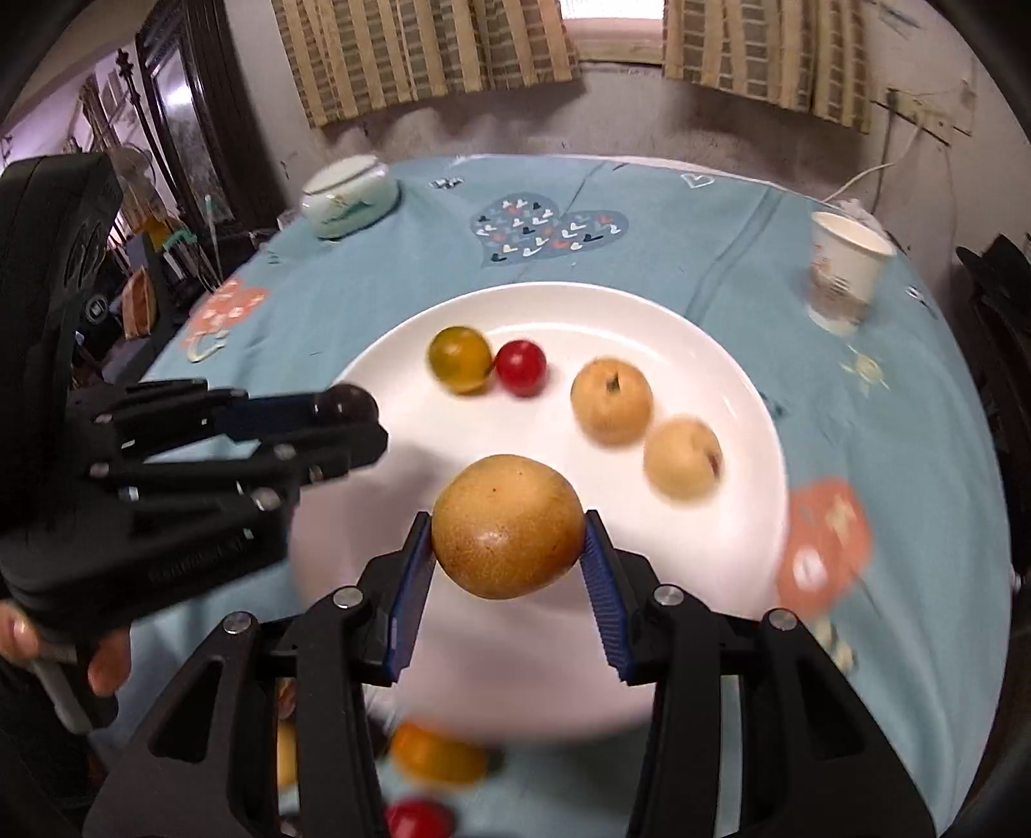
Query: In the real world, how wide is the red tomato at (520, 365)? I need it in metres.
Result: about 0.029 metres
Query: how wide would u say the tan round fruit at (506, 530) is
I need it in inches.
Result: about 1.7 inches
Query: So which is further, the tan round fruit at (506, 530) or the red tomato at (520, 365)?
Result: the red tomato
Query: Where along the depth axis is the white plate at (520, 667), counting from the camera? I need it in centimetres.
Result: about 14.6 centimetres
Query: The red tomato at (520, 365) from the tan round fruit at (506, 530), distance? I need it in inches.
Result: about 5.3 inches
